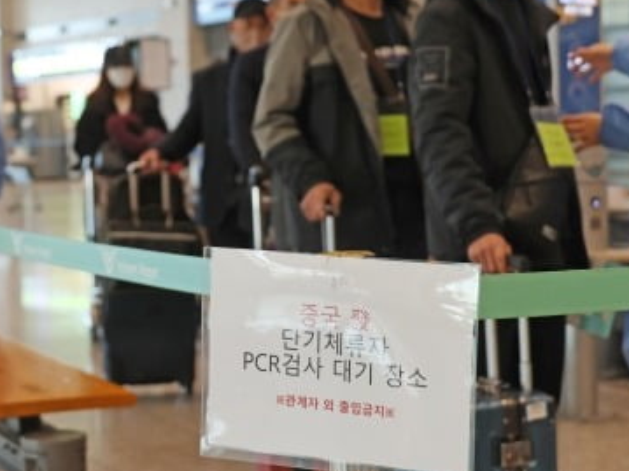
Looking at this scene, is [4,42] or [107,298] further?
[4,42]

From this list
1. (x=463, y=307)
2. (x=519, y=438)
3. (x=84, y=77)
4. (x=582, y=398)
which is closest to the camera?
(x=463, y=307)

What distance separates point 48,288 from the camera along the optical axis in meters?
10.9

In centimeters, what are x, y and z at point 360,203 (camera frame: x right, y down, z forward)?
(13, -9, 415)

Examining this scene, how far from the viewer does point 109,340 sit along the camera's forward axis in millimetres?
5721

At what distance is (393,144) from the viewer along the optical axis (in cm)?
420

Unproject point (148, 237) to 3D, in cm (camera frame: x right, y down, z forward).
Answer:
(-65, 1, 587)

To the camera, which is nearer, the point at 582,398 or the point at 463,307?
the point at 463,307

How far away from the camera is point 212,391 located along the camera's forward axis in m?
2.03

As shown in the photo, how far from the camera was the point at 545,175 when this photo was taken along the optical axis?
344 cm

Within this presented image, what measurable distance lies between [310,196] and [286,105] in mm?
334

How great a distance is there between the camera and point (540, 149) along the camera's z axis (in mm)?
3469

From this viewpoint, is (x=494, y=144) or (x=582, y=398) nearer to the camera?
(x=494, y=144)

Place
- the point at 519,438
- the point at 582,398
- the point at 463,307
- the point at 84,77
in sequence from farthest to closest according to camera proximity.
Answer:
the point at 84,77 → the point at 582,398 → the point at 519,438 → the point at 463,307

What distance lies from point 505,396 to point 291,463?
113cm

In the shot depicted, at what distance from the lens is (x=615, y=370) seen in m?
6.79

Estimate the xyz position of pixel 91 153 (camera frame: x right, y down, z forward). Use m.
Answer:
(-1.12, -0.42, 7.62)

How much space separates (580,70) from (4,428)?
6.15ft

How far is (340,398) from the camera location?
6.28ft

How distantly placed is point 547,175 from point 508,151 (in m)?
0.11

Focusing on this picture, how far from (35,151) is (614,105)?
23.1 meters

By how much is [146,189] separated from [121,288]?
70 centimetres

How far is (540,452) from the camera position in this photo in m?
3.11
